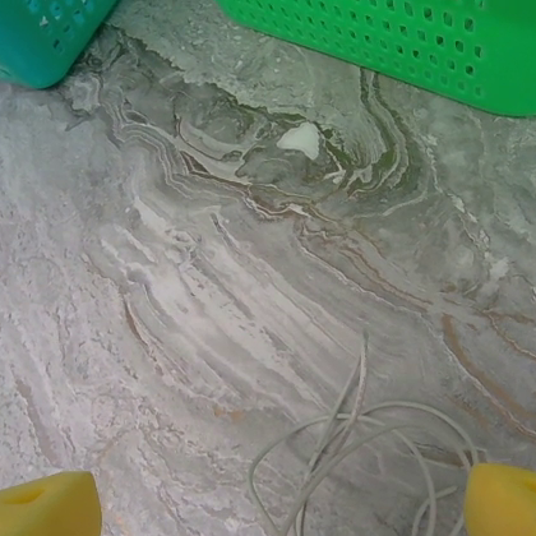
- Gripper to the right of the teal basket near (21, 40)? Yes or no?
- Yes
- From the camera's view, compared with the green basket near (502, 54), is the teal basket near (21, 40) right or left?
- Left
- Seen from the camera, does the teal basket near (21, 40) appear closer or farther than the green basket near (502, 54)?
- Farther
